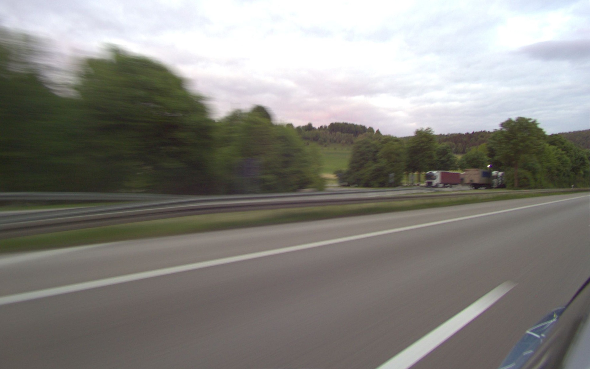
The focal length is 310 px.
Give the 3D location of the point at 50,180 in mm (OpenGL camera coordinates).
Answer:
(-14754, 52, -18719)

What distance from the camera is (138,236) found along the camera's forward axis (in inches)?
307

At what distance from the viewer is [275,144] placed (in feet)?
127

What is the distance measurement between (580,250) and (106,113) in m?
25.1

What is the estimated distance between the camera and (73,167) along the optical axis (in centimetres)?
1963

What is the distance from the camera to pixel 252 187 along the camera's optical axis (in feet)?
110

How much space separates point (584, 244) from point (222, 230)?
30.5 feet

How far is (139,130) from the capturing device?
84.2 feet

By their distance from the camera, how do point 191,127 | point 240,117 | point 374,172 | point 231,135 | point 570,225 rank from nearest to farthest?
point 570,225 → point 191,127 → point 231,135 → point 240,117 → point 374,172

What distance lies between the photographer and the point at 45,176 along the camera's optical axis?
1840 cm

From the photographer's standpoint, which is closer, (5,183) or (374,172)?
(5,183)

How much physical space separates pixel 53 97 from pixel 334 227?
2030 centimetres

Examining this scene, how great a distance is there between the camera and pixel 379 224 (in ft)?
35.3

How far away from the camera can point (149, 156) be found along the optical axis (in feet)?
78.9

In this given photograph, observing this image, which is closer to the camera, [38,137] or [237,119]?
[38,137]

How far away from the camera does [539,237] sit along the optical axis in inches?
325

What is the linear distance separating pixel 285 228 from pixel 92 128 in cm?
1996

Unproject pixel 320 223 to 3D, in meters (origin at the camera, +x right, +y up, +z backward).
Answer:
(1.02, -1.44, -10.71)

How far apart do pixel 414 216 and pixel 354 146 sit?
64.1 metres

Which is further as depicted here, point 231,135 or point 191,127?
point 231,135

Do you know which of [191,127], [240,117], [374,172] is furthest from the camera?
[374,172]

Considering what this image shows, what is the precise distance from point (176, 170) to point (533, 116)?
53107mm

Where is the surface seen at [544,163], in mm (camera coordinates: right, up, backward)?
(43393, 2827, -52100)
